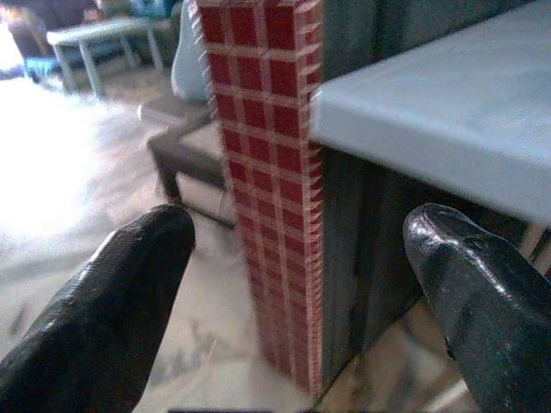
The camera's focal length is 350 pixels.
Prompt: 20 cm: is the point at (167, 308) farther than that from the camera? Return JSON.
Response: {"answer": false}

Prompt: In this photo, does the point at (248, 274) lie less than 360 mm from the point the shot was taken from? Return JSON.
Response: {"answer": false}

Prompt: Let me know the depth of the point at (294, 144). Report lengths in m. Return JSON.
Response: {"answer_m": 0.401}

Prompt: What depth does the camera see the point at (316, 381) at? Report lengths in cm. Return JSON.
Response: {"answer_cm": 75.3}

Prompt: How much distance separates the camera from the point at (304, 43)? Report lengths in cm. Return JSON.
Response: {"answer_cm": 32.9}

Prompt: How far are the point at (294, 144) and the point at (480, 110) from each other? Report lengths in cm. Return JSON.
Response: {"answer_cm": 19.5}

